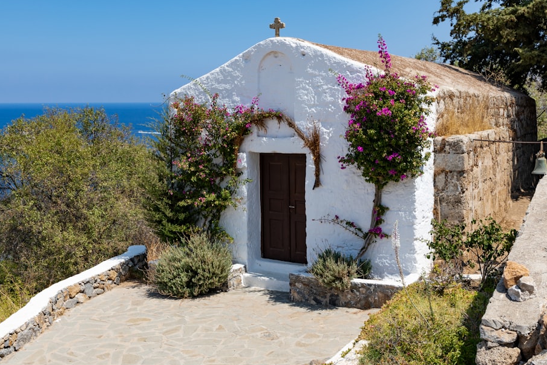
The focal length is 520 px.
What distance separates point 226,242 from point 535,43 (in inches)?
345

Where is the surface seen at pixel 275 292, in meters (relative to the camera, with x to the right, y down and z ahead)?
(0.02, 1.81, 8.56)

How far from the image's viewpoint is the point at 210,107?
29.6 feet

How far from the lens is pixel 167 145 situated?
30.3ft

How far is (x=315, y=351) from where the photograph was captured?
628cm

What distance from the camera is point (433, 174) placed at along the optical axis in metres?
7.86

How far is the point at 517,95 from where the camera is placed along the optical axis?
39.6 feet

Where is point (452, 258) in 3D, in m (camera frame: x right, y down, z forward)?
(2.19, 0.93, 6.33)

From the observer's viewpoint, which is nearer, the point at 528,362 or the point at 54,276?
the point at 528,362

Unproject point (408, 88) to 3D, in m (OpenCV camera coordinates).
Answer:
(1.91, -1.33, 7.36)

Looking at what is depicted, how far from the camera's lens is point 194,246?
858 centimetres

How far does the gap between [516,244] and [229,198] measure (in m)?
4.92

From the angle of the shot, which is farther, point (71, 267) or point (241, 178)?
point (71, 267)

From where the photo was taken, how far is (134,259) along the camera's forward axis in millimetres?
9451

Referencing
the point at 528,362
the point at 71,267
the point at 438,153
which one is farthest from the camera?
the point at 71,267

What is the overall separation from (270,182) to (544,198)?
4.30 meters

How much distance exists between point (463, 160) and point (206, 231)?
174 inches

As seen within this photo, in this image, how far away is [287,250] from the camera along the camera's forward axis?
8.96 metres

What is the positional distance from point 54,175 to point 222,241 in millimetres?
4549

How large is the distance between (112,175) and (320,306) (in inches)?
252

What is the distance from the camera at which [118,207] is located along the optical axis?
1194 cm

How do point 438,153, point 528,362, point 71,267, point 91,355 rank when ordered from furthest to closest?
point 71,267 → point 438,153 → point 91,355 → point 528,362
